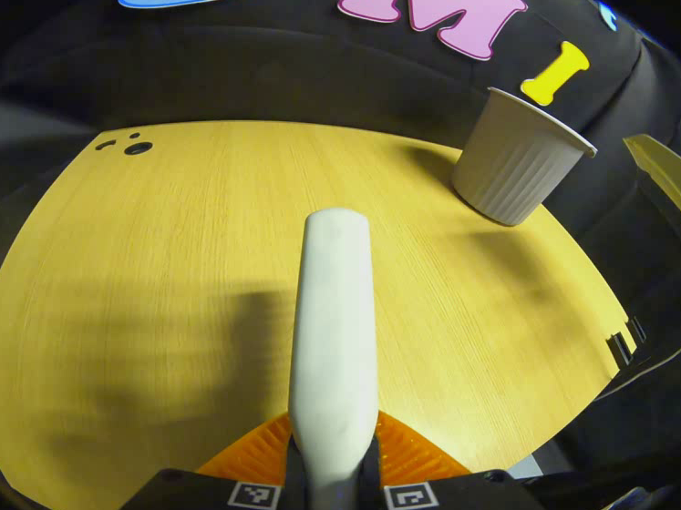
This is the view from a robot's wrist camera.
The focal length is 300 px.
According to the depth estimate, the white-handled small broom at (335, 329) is 11.1 centimeters from the camera.
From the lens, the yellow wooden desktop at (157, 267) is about 23.2 centimeters away.
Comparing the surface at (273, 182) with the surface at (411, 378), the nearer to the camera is the surface at (411, 378).
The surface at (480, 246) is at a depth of 37.6 centimeters.
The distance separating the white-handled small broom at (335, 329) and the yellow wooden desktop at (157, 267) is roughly 20.8 centimeters.
